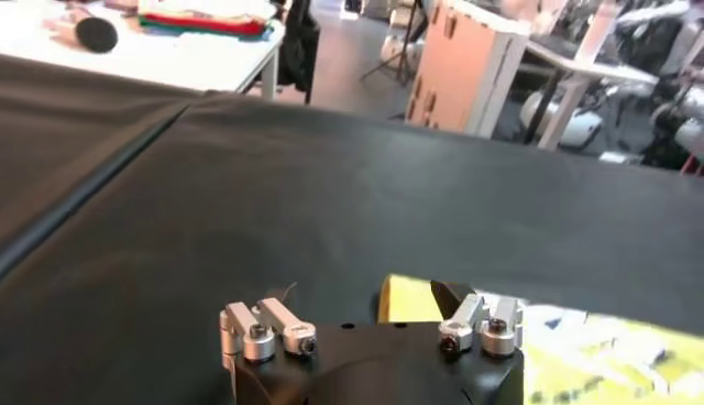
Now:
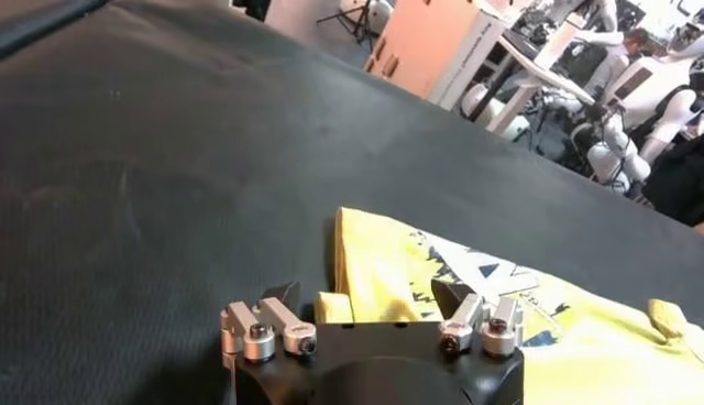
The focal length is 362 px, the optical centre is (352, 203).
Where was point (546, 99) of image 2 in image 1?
[608, 91]
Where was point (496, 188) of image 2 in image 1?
[515, 195]
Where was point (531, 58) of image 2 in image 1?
[571, 58]
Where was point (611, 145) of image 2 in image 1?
[701, 121]
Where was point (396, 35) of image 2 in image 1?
[429, 72]
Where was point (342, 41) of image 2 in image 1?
[387, 88]
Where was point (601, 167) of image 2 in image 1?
[699, 147]
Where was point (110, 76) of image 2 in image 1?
[177, 173]
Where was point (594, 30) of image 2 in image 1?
[654, 5]
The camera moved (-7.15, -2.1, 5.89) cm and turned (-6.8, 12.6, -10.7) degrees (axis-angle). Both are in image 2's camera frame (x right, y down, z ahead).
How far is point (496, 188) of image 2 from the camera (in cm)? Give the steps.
Match in image 1: (515, 195)
Lens distortion: small
With the camera's turn undone = (515, 195) rotated by (6.8, -12.6, 10.7) degrees = (430, 175)
Shift in x = 430 - 496 = -66 px
Pixels from centre = 430 - 352 = 78 px
Depth = (focal length × move right - pixels from centre × move ahead) / shift = (362 × (-7.15) - 78 × 5.89) / (-66) = (-2588.3 - 459.42) / (-66) = -3047.72 / (-66) = 46.2 cm
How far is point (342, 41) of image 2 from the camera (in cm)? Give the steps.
Match in image 1: (387, 88)
Lens distortion: small
With the camera's turn undone = (387, 88) rotated by (6.8, -12.6, 10.7) degrees = (333, 41)
Shift in x = 333 - 342 = -9 px, too small to triangulate
Depth ≈ 305.8 cm
